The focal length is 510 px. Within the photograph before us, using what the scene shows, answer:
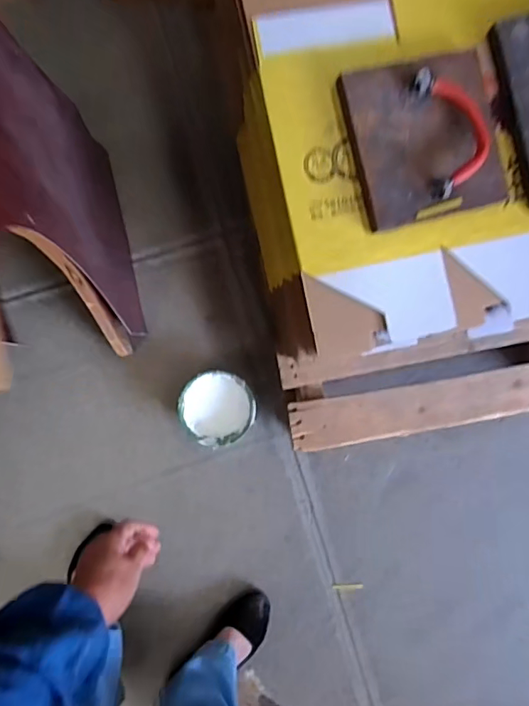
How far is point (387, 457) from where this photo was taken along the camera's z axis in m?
1.008

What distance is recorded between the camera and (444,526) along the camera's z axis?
1.055 m

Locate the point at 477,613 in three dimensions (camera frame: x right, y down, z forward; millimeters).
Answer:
(453, 555, 1087)

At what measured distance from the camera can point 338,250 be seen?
26.19 inches

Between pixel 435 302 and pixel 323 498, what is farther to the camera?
pixel 323 498

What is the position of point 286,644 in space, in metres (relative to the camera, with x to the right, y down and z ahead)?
(0.042, 0.561, 0.983)

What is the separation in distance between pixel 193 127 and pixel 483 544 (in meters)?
1.043

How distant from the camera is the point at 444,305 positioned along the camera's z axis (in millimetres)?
678

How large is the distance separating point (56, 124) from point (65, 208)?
13.4 centimetres

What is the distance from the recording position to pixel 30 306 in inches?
36.54

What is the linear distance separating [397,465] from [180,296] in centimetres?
53.7

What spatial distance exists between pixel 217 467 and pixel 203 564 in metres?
0.185

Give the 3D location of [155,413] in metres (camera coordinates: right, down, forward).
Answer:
(-0.205, 0.114, 0.961)

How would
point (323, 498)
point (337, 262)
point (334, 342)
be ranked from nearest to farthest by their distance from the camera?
point (337, 262)
point (334, 342)
point (323, 498)

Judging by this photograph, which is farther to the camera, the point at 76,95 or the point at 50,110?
the point at 76,95

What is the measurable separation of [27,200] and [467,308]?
1.861ft

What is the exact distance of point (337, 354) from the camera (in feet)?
2.952

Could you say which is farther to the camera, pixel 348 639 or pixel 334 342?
pixel 348 639

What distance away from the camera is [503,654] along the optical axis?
109.2cm

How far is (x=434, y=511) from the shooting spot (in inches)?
41.15

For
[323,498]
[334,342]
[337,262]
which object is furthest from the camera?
[323,498]

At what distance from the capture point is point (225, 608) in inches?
38.52

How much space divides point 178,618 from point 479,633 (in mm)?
638
